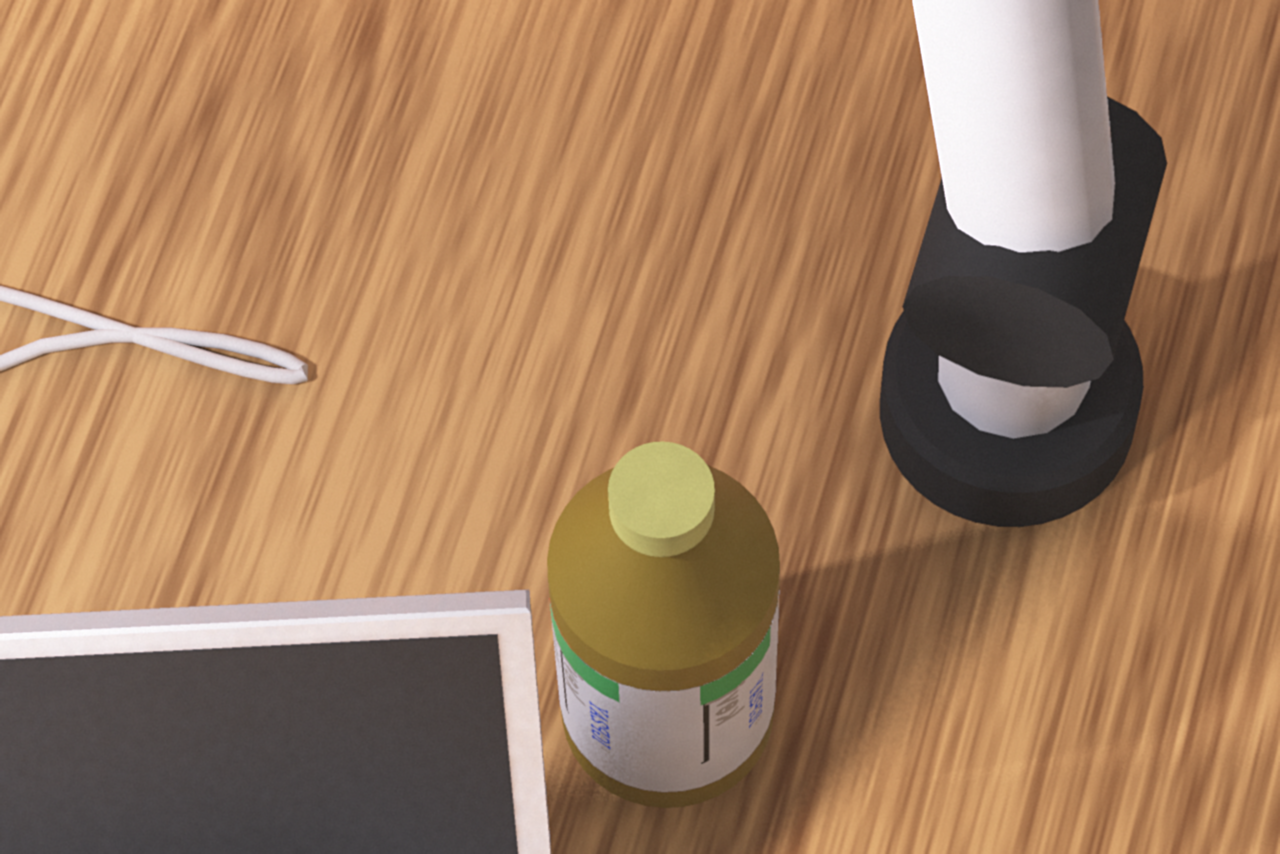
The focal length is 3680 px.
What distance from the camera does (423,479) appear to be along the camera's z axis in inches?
48.18

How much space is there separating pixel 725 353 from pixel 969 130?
0.231 meters

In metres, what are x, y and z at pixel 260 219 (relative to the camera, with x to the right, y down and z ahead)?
(-0.131, -0.072, 1.268)

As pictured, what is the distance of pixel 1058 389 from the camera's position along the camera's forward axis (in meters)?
1.162

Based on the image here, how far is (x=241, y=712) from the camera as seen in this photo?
99.3 centimetres

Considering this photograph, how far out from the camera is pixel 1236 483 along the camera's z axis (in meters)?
1.218

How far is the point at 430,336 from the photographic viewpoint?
4.092ft

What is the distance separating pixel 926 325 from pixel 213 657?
0.852 feet

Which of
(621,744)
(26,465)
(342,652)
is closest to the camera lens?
(342,652)

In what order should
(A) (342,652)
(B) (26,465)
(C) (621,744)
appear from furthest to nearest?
(B) (26,465) → (C) (621,744) → (A) (342,652)

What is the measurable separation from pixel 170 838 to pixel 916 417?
0.297 m

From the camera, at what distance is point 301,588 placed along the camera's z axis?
3.961 feet

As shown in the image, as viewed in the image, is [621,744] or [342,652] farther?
[621,744]

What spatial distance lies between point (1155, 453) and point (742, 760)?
0.593 ft

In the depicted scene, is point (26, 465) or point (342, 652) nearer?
point (342, 652)

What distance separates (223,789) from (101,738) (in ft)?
0.130

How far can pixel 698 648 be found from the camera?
3.494 feet

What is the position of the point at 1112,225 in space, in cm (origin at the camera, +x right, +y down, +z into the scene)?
(14.0, -6.0, 109.2)

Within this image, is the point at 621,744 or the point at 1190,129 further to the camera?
the point at 1190,129

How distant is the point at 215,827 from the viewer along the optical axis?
3.384 ft

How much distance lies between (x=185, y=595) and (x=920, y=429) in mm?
247

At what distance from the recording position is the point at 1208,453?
122.3cm

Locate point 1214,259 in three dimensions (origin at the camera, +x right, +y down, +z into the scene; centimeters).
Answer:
(19.6, -5.7, 125.5)
